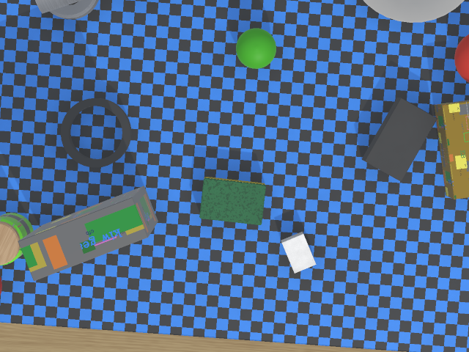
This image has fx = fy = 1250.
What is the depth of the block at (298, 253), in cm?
173.6
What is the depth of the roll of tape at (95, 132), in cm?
177.5
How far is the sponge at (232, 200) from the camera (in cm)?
175.4
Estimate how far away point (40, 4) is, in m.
1.633
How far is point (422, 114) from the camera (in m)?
1.739
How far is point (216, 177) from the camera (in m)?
1.784
